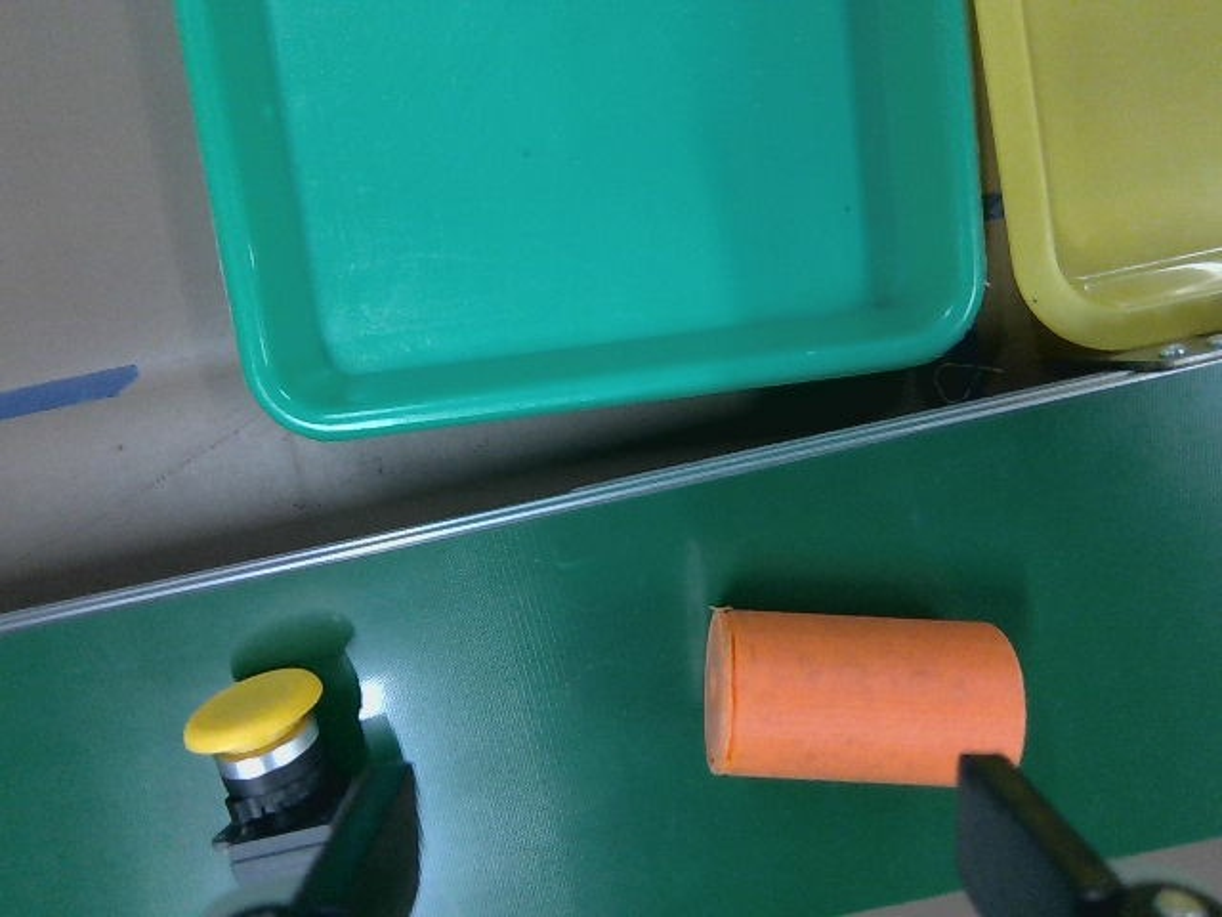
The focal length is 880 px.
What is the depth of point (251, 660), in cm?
27.0
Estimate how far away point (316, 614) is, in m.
0.27
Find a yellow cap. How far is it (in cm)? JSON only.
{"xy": [256, 711], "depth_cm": 25.5}
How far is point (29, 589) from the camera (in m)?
0.34
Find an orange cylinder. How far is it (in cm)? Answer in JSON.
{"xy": [812, 696], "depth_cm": 24.4}
